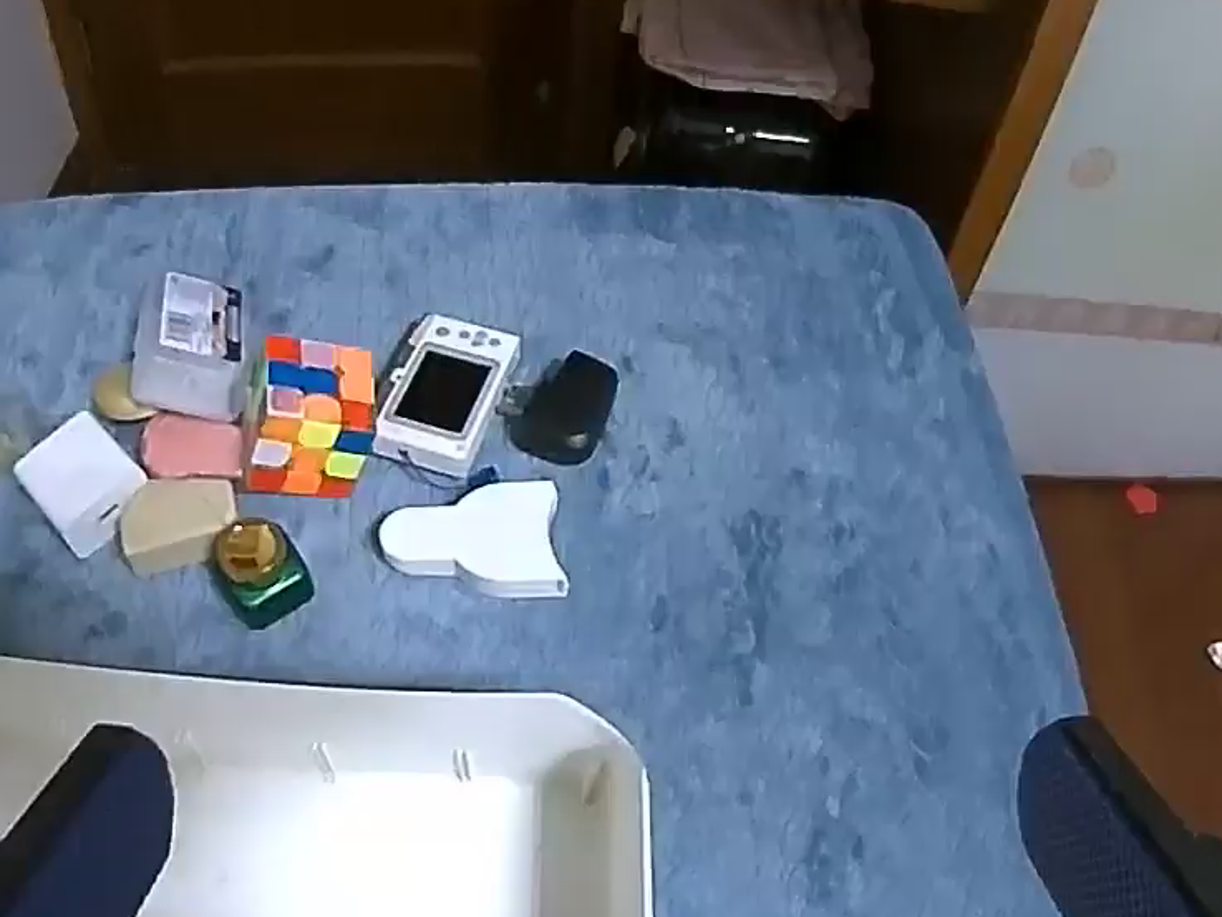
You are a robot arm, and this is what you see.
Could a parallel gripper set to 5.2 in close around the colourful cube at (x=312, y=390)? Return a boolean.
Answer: True
